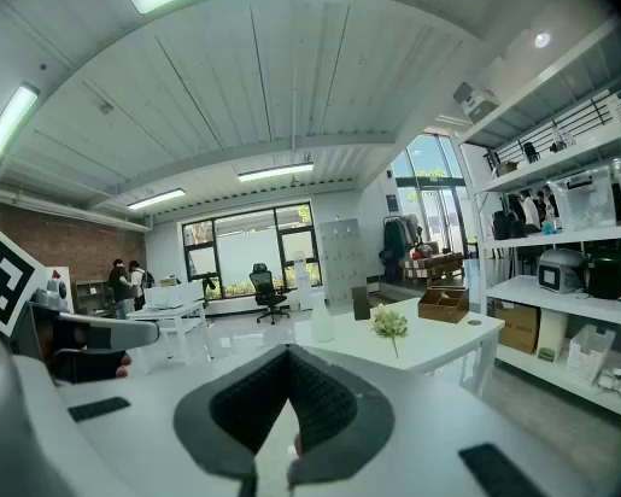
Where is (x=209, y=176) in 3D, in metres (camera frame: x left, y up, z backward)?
(1.800, 1.328, -2.884)

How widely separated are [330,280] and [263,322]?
160.5cm

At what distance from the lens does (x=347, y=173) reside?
12.928ft

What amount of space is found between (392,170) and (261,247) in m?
4.082

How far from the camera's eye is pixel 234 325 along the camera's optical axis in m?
3.179

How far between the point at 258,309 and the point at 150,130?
3.849 metres

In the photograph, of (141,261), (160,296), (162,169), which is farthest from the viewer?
(141,261)

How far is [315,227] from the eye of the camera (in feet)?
14.356

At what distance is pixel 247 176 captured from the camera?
8.336 feet

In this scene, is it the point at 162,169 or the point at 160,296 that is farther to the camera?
the point at 162,169

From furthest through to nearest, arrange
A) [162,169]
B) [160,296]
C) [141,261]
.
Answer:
[141,261] → [162,169] → [160,296]

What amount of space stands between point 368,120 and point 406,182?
10.303 ft

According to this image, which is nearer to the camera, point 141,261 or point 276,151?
point 276,151

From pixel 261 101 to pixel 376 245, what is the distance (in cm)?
375.7

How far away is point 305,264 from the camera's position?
12.682 ft

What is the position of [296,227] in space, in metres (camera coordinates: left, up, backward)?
(0.356, 0.530, -4.520)

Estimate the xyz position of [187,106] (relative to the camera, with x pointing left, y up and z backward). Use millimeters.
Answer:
(1233, 1518, -1381)

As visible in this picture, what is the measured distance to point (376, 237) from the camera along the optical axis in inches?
172.47

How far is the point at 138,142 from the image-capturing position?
4.944 ft

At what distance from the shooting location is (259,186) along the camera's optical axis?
383.2 centimetres

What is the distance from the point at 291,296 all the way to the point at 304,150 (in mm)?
2912

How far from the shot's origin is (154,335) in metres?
0.148

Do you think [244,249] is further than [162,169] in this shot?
Yes
